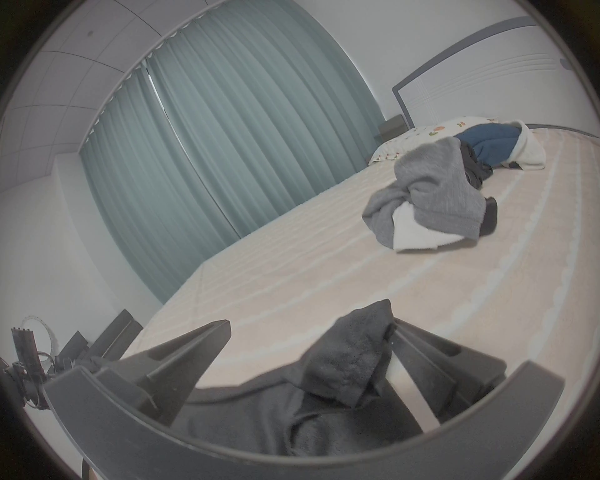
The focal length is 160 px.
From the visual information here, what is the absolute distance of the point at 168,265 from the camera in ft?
5.044

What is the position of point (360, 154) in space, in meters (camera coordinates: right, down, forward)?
(0.549, -0.766, 1.299)

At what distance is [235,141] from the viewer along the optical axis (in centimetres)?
116.6

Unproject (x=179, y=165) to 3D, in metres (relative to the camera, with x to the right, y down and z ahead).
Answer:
(-1.094, -0.685, 1.186)

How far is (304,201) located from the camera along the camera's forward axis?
1.364 meters

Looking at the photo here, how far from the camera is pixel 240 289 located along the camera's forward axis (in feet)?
1.284

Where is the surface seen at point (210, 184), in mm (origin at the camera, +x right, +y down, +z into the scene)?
(-782, -492, 1272)

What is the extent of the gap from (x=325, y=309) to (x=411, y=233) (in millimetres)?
154

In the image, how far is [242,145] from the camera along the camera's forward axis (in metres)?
1.180

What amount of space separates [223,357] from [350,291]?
21.8cm

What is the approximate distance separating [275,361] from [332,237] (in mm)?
280

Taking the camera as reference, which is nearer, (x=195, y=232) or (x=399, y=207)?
(x=399, y=207)

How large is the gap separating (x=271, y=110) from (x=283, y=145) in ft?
1.052

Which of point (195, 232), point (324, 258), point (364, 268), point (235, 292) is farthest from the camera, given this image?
point (195, 232)

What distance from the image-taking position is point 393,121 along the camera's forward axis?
1014mm

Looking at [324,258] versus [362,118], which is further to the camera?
[362,118]

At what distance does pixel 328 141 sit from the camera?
1.207 metres

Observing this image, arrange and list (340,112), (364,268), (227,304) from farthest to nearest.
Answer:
(340,112), (227,304), (364,268)

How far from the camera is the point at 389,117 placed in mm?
1059

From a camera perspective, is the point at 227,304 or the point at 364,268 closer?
the point at 364,268

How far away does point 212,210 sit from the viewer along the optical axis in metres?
1.350

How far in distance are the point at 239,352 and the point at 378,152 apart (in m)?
1.185

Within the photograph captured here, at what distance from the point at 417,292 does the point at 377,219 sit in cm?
16.1
